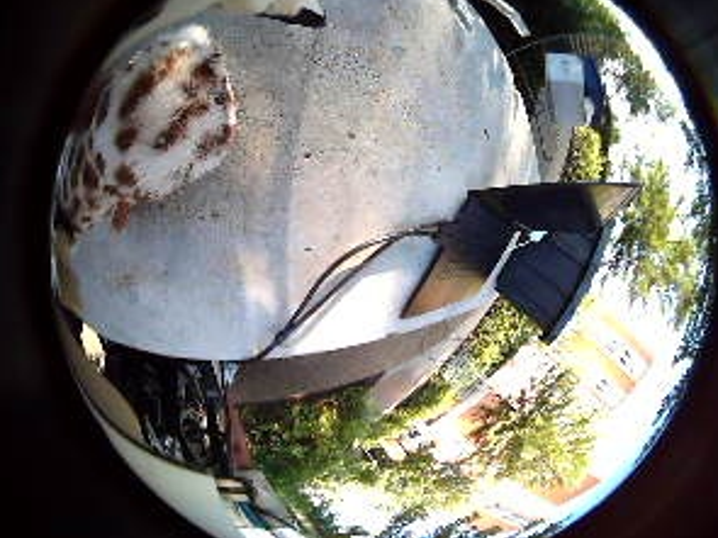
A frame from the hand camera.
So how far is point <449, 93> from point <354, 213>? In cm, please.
17.4 cm.
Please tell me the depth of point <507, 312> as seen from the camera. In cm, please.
322.5 cm.
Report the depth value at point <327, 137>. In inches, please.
4.6 in.
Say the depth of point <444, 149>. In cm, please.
16.9 cm.
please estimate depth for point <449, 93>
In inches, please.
5.0 in.
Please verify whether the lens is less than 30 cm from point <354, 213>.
Yes.
